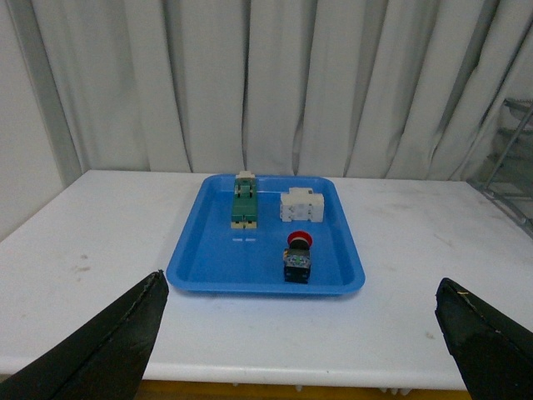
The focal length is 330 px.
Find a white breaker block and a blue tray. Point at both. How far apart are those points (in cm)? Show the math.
White breaker block: pixel (302, 204), depth ≈ 57.7 cm
Blue tray: pixel (217, 258), depth ≈ 50.5 cm
Difference in the image plane ≈ 15.9 cm
Depth difference = 57.7 - 50.5 = 7.2 cm
Straight-line distance = √(difference in the image plane² + depth difference²) = √(15.9² + 7.2²) = 17.5 cm
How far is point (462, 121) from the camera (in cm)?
65.5
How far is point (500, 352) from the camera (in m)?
0.07
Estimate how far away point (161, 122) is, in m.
0.68
